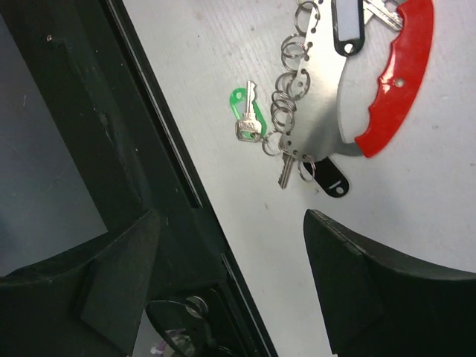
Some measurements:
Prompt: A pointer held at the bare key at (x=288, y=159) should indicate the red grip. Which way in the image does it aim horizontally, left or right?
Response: right

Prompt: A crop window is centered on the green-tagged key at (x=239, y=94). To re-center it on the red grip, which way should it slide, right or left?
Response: right

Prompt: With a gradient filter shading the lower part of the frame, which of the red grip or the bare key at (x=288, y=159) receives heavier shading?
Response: the bare key

